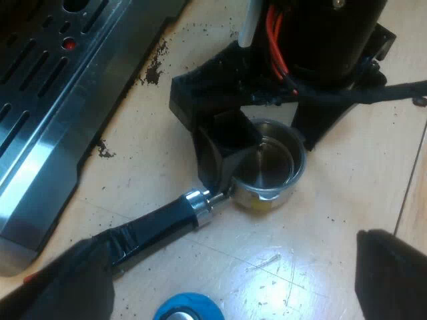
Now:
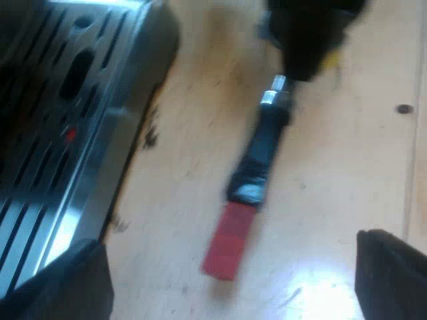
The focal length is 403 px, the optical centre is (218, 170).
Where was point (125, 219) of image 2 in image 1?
[110, 151]
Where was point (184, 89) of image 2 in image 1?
[198, 31]
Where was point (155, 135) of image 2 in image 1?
[157, 72]
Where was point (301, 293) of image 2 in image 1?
[279, 260]
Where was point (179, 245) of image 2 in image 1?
[162, 189]
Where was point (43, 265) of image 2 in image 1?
[14, 174]
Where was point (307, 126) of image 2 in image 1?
hidden
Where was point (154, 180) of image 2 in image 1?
[148, 118]
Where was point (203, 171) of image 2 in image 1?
hidden
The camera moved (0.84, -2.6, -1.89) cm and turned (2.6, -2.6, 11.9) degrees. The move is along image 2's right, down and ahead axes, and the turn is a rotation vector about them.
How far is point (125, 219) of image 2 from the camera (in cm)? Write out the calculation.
Same point in image 1: (110, 151)
Lens distortion: small
Without the rotation = (110, 151) rotated by (-2.6, 2.6, -11.9) degrees = (130, 190)
Parallax in y = 190 - 219 = -29 px
Pixels from centre = 190 - 170 = 20 px
Depth = (focal length × move down - pixels from centre × move ahead) / parallax = (403 × (-2.6) - 20 × (-1.89)) / (-29) = (-1047.8 - (-37.8)) / (-29) = -1010 / (-29) = 34.8 cm
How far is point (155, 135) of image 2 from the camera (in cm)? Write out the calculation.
Same point in image 1: (157, 72)
Lens distortion: small
Without the rotation = (157, 72) rotated by (-2.6, 2.6, -11.9) degrees = (159, 104)
Parallax in y = 104 - 135 = -31 px
Pixels from centre = 104 - 170 = -66 px
Depth = (focal length × move down - pixels from centre × move ahead) / parallax = (403 × (-2.6) - (-66) × (-1.89)) / (-31) = (-1047.8 - 124.74) / (-31) = -1172.54 / (-31) = 37.8 cm
